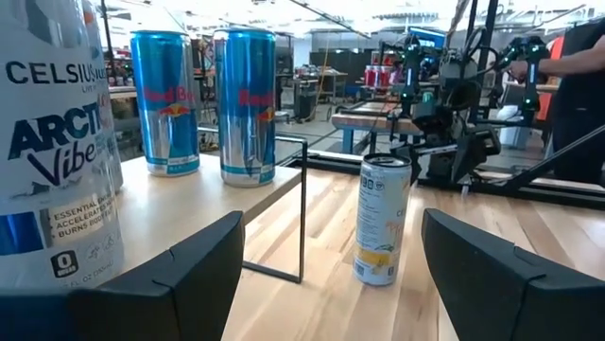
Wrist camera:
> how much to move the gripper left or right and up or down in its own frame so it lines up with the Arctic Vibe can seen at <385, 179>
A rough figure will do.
right: 8 centimetres / down: 7 centimetres
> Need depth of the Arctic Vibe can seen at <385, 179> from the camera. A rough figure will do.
roughly 34 centimetres
